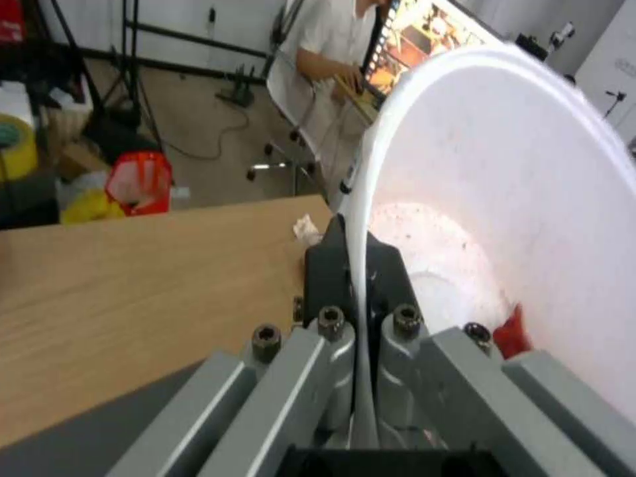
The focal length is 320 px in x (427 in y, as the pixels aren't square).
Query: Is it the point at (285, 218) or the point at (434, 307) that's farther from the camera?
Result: the point at (285, 218)
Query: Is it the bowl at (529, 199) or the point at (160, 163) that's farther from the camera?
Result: the point at (160, 163)
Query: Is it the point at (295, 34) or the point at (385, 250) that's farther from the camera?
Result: the point at (295, 34)
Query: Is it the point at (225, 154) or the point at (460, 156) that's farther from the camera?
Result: the point at (225, 154)
